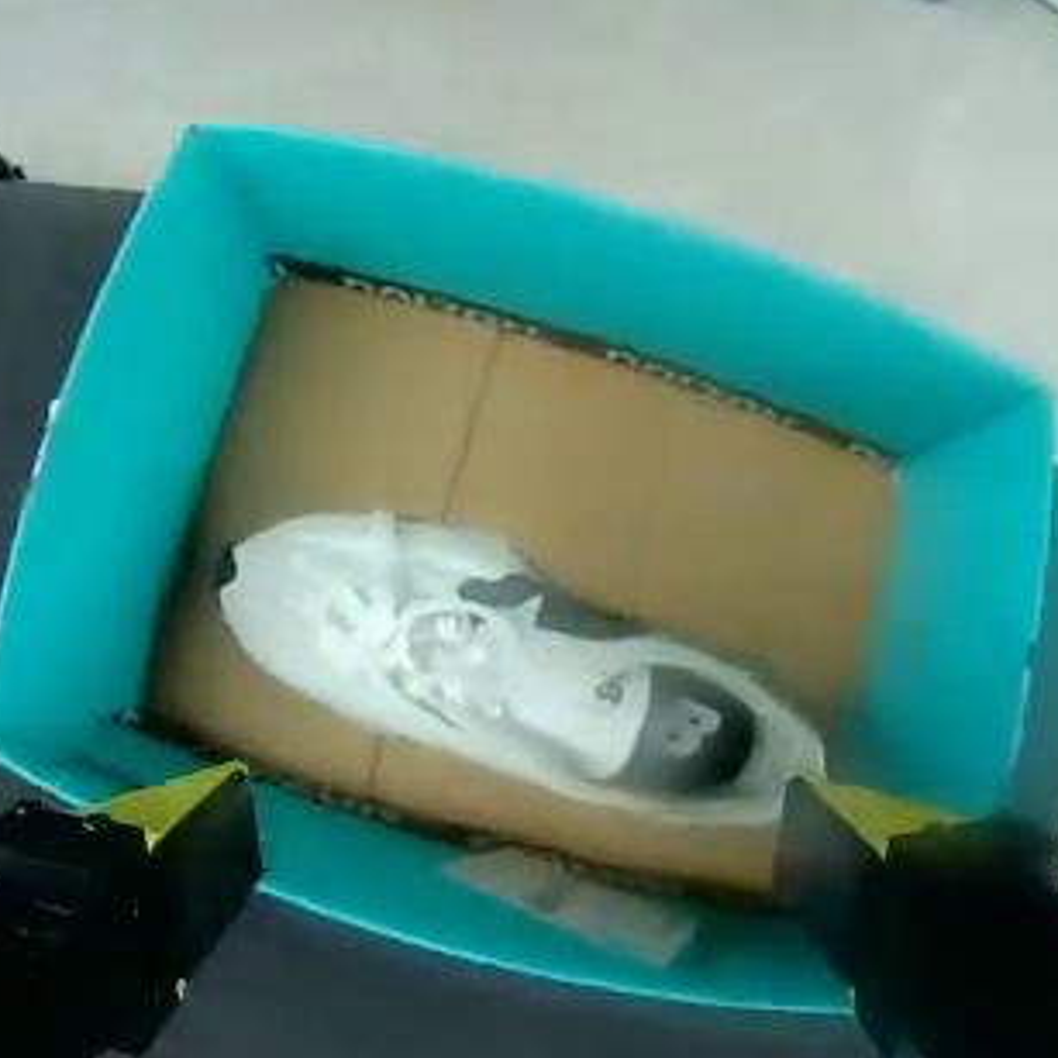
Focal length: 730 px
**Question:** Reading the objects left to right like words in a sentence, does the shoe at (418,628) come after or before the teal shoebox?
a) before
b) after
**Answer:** b

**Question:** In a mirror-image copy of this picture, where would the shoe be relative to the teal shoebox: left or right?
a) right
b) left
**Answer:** b

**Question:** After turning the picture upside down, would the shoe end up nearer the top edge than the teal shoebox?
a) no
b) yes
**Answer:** b

